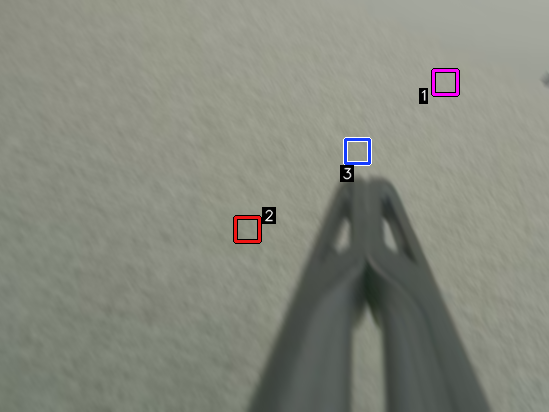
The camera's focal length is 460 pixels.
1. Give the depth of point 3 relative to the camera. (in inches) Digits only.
9.1
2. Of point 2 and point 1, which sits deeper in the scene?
point 1
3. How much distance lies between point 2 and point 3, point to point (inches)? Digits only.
3.1
